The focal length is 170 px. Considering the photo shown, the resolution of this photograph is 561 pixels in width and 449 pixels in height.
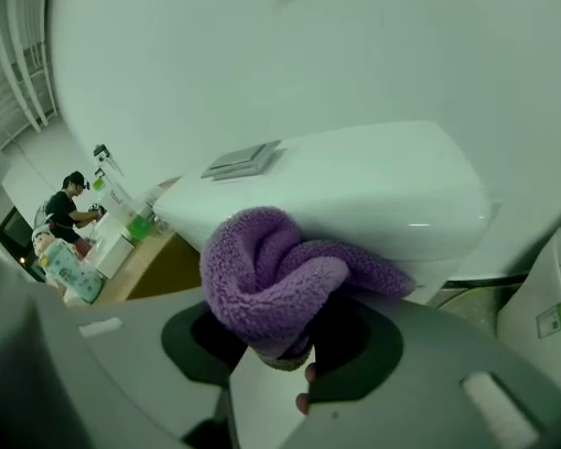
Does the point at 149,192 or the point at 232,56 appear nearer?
the point at 232,56

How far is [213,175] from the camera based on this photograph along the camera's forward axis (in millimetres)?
149

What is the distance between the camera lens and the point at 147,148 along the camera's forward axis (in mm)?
574

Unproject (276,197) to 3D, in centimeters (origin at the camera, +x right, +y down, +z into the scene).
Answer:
(-0.3, -1.8, 11.1)

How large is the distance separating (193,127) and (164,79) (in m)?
0.157

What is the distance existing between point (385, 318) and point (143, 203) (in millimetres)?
588

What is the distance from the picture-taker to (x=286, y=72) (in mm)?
208

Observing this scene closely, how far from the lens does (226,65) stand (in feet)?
0.738

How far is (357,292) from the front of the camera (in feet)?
0.272

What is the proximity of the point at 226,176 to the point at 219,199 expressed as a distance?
2.6 centimetres

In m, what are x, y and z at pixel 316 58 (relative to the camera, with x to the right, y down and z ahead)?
(0.056, -0.250, 0.175)

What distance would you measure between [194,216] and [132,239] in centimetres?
39.4

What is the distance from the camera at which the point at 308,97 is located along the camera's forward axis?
0.764 ft

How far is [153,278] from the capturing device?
0.843ft

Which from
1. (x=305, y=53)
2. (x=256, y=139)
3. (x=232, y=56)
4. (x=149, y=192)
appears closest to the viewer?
(x=305, y=53)

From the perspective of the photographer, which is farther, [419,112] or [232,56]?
[232,56]

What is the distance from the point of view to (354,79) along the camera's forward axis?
0.596ft

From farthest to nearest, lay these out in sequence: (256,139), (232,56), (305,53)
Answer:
(256,139) > (232,56) > (305,53)

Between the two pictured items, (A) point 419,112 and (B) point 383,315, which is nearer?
(B) point 383,315

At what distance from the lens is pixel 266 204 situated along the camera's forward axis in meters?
0.112

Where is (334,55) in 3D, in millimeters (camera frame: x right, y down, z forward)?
(80, -246, 162)

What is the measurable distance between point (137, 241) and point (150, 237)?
6.4cm

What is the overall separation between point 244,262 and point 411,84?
30.9 centimetres
